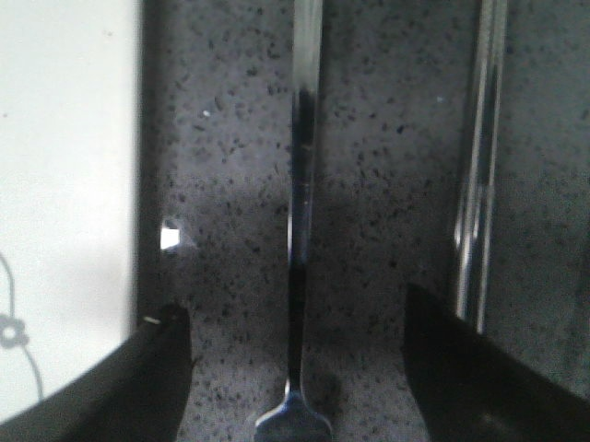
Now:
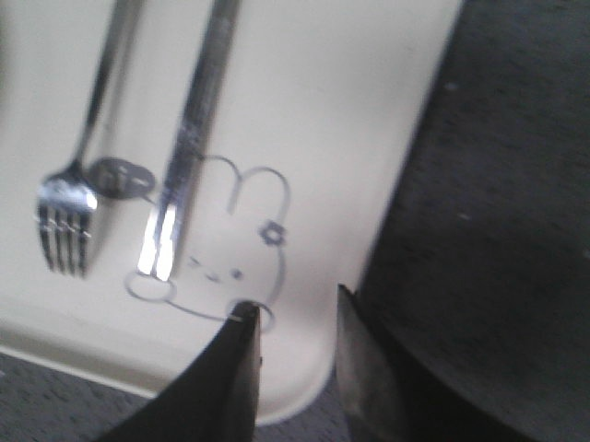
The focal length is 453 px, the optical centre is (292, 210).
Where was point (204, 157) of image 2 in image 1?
out of view
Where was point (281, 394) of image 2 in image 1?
out of view
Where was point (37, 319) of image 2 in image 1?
out of view
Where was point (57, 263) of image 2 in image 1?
out of view
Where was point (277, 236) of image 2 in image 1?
[14, 331]
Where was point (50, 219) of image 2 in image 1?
out of view
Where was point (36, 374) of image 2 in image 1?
out of view
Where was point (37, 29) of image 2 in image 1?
out of view
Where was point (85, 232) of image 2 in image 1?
out of view
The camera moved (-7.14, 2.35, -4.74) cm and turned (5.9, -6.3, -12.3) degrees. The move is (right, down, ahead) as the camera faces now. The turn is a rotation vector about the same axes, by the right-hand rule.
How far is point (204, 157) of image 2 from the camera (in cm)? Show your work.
Same point in image 1: out of view, so can't triangulate
Estimated depth ≈ 19.6 cm
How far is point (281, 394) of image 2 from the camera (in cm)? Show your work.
Same point in image 1: out of view, so can't triangulate
Estimated depth ≈ 19.3 cm
